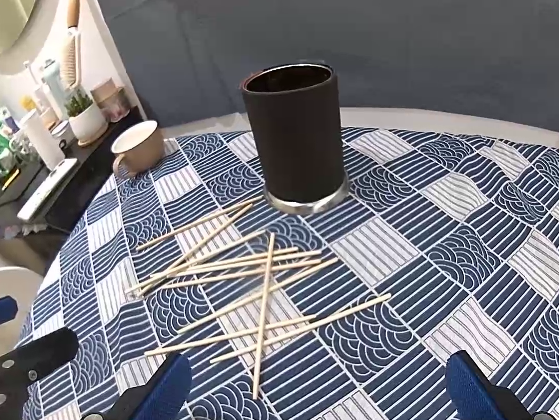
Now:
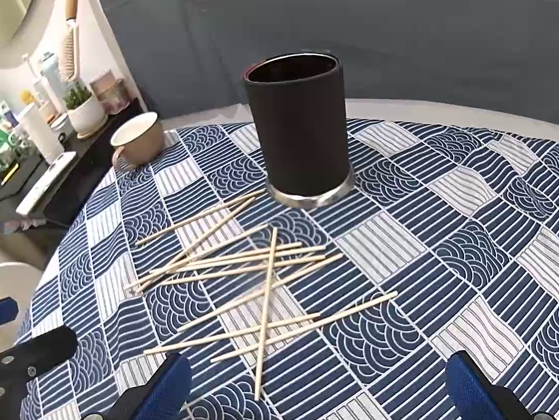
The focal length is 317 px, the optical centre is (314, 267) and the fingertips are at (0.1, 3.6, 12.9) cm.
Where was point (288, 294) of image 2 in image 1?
[285, 296]
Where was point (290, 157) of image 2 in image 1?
[287, 165]
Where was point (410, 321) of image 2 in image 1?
[403, 322]
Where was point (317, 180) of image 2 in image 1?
[312, 187]
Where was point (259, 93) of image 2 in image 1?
[257, 102]
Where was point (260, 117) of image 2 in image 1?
[257, 126]
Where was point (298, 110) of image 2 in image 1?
[294, 119]
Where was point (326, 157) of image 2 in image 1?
[321, 164]
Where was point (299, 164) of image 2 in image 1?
[295, 172]
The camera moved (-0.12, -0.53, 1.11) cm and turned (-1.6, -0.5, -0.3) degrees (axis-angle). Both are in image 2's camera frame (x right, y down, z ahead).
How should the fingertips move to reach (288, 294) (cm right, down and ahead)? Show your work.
In image 1: (285, 296)
Lens distortion: small
With the camera's turn undone = (285, 296) rotated by (1.6, 0.5, 0.3) degrees = (288, 287)
Parallax in y = 287 - 294 = -7 px, too small to triangulate
Estimated depth ~ 32.0 cm
Right of the camera = (x - centre x) * depth / focal length = (288 - 314) * 32.0 / 317 = -2.6 cm
Down from the camera = (y - centre y) * depth / focal length = (294 - 267) * 32.0 / 317 = 2.7 cm
Offset = (right, down, depth) - fingertips = (-2.6, 2.7, 32.0) - (0.1, 3.6, 12.9) = (-2.7, -0.9, 19.1) cm
Would the fingertips close on that exact spot? no
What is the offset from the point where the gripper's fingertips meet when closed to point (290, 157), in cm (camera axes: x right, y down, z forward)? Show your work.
In image 1: (287, 165)
Lens distortion: small
With the camera's turn undone = (287, 165) rotated by (1.6, 0.5, 0.3) degrees = (290, 155)
Parallax in y = 155 - 157 = -2 px, too small to triangulate
Estimated depth ~ 33.3 cm
Right of the camera ~ -2.6 cm
Down from the camera ~ -12.0 cm
Offset = (right, down, depth) - fingertips = (-2.6, -12.0, 33.3) - (0.1, 3.6, 12.9) = (-2.7, -15.6, 20.4) cm
Would the fingertips close on that exact spot? no
